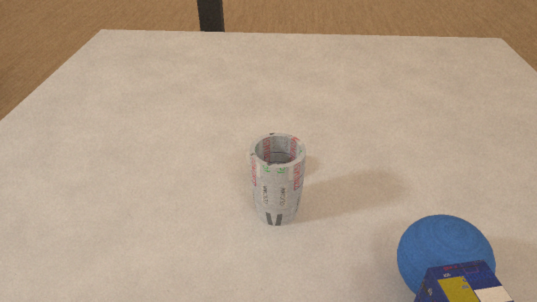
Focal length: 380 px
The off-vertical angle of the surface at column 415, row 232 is 40°.
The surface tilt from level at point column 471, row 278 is 0°.
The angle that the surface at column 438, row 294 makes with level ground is 89°.
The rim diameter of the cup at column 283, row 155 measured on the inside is 4 centimeters.
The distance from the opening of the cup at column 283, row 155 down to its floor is 7 centimeters.
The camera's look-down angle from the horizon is 38°.
